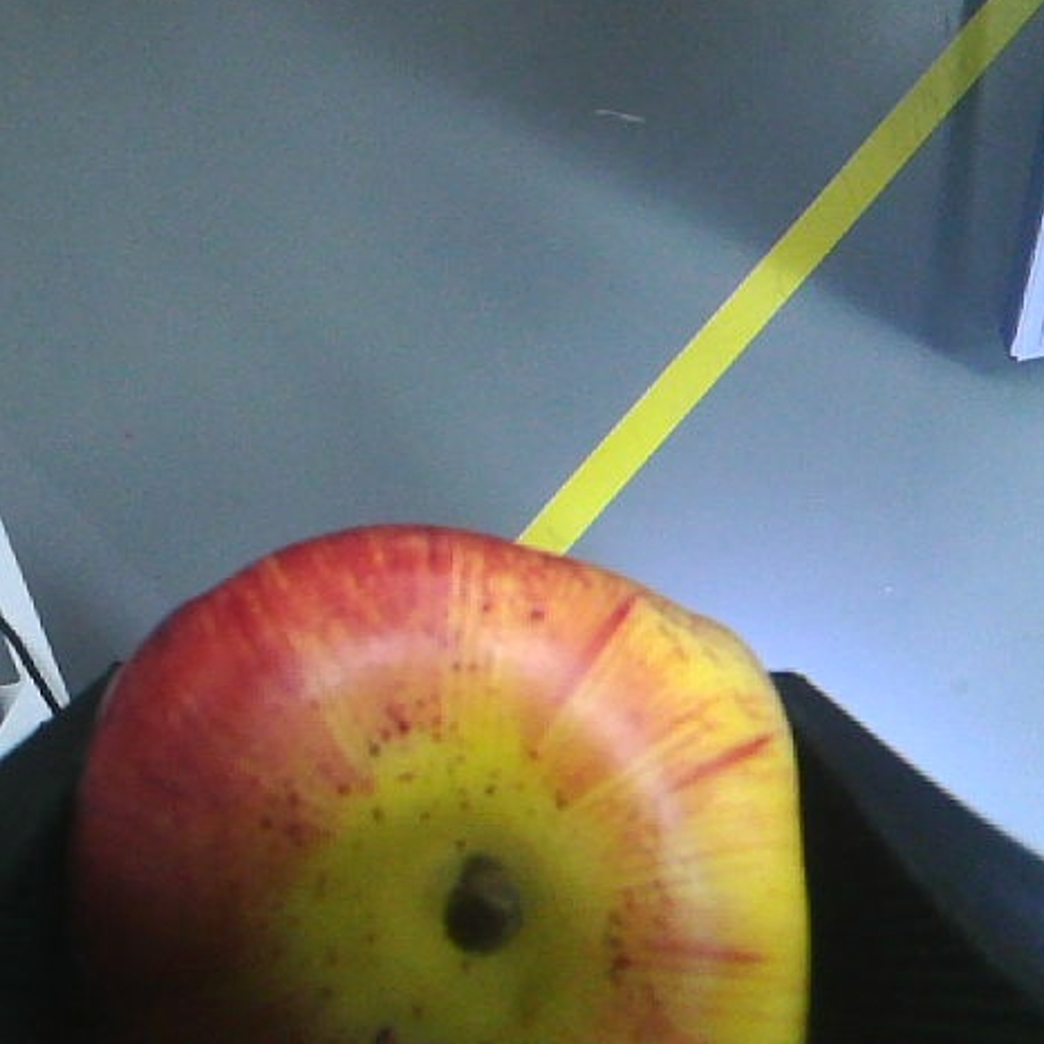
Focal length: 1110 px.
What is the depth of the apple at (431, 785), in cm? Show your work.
Physical size ~ 6.1 cm
Edge pixels: (81, 785), (794, 785)
Size in the image = 794 - 81 = 713 px
Depth = focal length * physical size / size in the image = 1110 * 6.1 / 713 = 9.5 cm
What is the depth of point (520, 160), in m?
1.451
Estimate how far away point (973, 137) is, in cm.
128.6
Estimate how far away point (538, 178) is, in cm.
142.8
